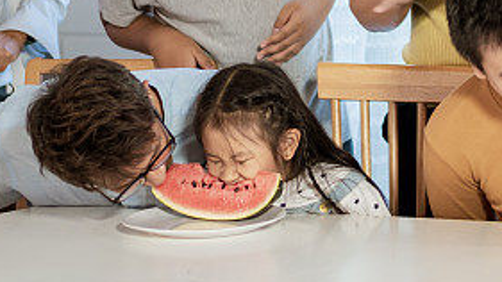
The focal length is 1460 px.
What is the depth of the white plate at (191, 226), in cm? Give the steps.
Endpoints: (119, 222), (280, 221)
Actual size ~ 26.5 cm
Size in the image = sqrt((280 - 119)**2 + (222 - 221)**2) = 161 px
Depth = focal length * actual size / size in the image = 1460 * 26.5 / 161 = 240.3 cm
